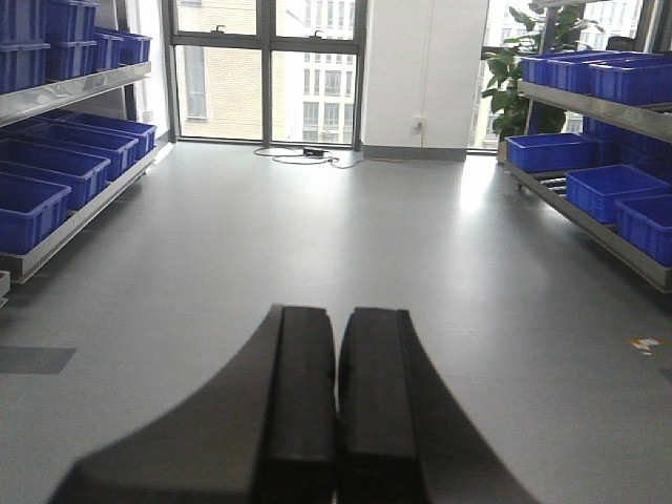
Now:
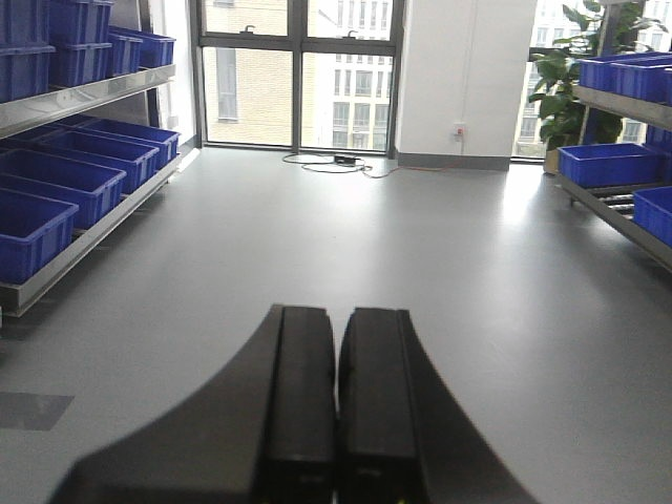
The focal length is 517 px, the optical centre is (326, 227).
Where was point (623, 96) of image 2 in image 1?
[557, 89]
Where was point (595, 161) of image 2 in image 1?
[538, 148]
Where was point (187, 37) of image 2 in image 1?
[160, 36]
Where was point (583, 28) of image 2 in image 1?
[529, 29]
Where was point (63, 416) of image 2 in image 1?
[69, 364]
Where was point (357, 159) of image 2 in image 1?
[325, 151]
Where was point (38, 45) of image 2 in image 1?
[36, 42]
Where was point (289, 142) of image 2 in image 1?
[260, 136]
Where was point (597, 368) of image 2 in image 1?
[529, 318]
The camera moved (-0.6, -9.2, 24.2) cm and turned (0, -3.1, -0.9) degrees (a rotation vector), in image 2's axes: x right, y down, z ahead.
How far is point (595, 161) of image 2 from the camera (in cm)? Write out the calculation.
In image 1: (538, 148)
Lens distortion: small
Without the rotation = (538, 148) rotated by (0, 3.1, 0.9) degrees = (573, 150)
Shift in x = 573 - 595 = -22 px
Pixels from centre = 573 - 326 = 247 px
Depth = (focal length * move right - pixels from centre * move ahead) / shift = (517 * (-0.6) - 247 * 24.2) / (-22) = (-310.2 - 5977.4) / (-22) = -6287.6 / (-22) = 285.8 cm
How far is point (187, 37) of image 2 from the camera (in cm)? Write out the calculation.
In image 1: (160, 36)
Lens distortion: small
Without the rotation = (160, 36) rotated by (0, 3.1, 0.9) degrees = (193, 37)
Shift in x = 193 - 187 = 6 px, too small to triangulate
Estimated depth: about 394.0 cm
